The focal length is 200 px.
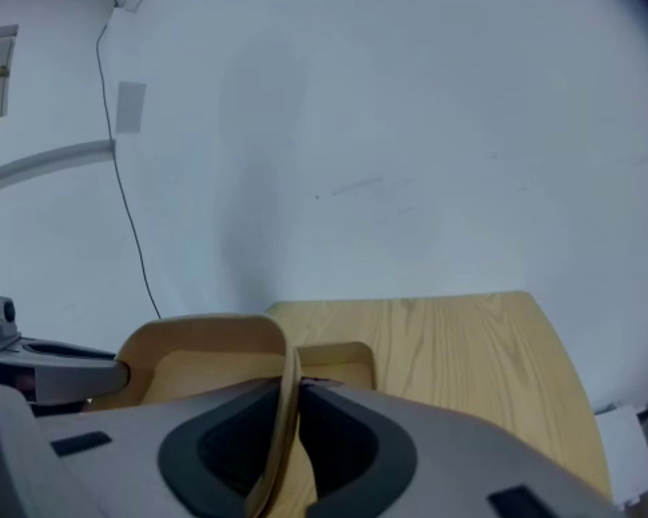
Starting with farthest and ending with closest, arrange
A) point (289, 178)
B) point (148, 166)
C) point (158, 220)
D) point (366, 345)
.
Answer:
point (158, 220), point (148, 166), point (289, 178), point (366, 345)

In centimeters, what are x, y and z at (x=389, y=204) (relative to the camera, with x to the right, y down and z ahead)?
(12.3, -10.1, 37.4)

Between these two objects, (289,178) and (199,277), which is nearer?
(289,178)

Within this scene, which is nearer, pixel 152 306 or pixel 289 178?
pixel 289 178

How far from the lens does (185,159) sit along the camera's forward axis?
0.49m

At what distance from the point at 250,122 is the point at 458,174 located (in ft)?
1.42

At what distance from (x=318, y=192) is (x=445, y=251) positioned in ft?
0.90

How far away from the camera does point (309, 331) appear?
401 mm

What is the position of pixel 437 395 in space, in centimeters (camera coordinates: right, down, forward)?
(14.9, 16.6, 20.9)

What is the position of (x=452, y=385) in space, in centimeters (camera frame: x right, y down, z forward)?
(17.2, 15.6, 21.6)

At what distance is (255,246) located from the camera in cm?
52.1

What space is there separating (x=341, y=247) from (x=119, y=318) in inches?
31.37

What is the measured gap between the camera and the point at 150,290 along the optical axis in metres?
0.59

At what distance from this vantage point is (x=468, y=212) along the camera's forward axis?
0.33 m

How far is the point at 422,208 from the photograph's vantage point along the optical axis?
1.164 feet

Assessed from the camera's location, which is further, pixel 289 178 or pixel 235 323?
pixel 289 178

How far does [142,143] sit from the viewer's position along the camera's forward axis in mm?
532

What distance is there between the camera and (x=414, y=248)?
385mm

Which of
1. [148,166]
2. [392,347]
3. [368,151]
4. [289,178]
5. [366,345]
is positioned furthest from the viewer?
[148,166]

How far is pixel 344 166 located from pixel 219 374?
0.39m

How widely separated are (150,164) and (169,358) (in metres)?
0.79

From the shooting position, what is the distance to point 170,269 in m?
0.69

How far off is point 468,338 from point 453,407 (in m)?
0.12
